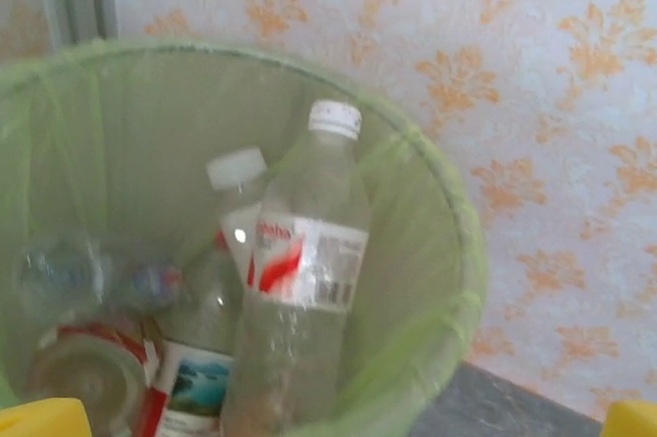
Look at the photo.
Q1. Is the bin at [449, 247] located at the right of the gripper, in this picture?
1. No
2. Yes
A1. 2.

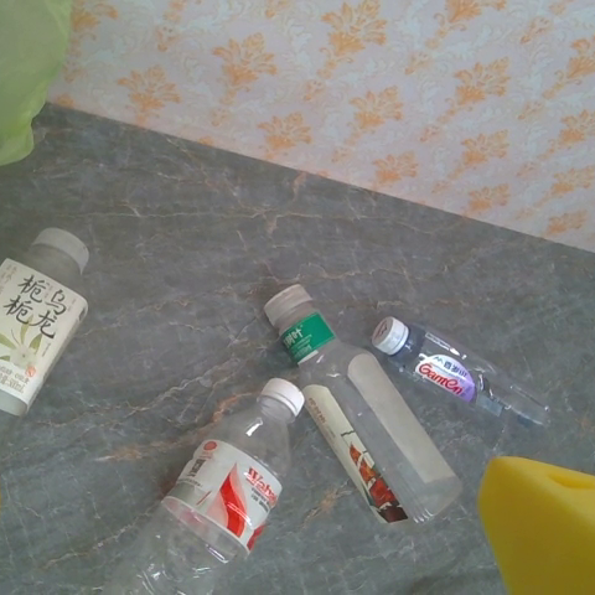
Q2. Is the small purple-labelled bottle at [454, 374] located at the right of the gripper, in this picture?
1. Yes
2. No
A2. 1.

